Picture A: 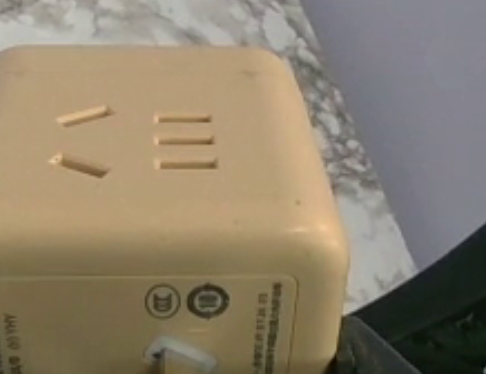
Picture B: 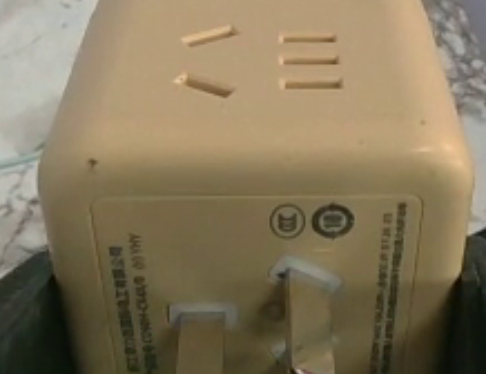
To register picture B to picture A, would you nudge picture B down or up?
down
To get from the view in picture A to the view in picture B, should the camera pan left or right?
left
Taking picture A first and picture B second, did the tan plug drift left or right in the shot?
right
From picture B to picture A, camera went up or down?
up
